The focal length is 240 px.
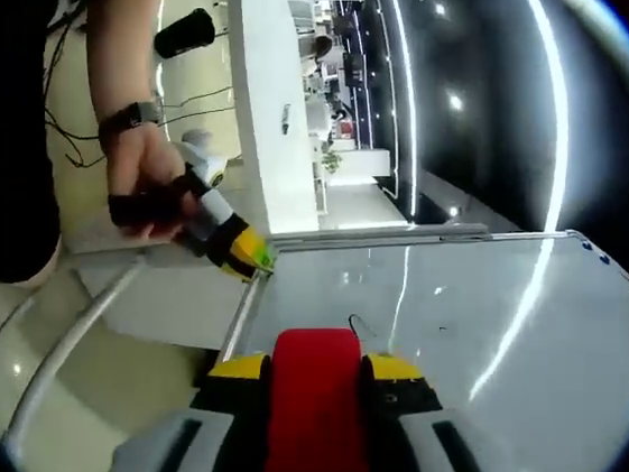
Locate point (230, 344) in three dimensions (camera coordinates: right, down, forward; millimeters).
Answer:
(-57, 73, 140)

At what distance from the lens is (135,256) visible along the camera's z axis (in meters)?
0.317

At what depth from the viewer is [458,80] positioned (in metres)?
2.230

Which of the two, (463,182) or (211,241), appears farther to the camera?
(463,182)

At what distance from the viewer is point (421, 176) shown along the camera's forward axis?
3.982 meters

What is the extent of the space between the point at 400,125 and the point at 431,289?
17.317 ft

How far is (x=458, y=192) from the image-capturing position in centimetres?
289.0

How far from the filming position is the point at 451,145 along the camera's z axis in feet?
9.307

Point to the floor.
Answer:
(90,372)

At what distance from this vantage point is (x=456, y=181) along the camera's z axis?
2873 millimetres

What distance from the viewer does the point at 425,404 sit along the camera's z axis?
0.059 meters

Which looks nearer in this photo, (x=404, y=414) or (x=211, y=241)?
(x=404, y=414)

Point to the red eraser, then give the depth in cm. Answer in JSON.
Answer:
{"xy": [314, 412], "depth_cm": 7.6}

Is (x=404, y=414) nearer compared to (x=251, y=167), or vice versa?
(x=404, y=414)

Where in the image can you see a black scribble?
(355, 324)

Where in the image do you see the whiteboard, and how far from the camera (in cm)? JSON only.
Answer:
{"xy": [482, 350], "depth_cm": 11.4}

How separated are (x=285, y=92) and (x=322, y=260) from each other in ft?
1.831

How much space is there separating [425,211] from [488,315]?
4.353 m

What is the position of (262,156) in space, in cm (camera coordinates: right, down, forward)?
(-8.0, -12.5, 34.7)

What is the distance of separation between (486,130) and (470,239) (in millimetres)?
2850

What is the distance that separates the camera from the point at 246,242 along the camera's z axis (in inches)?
8.35
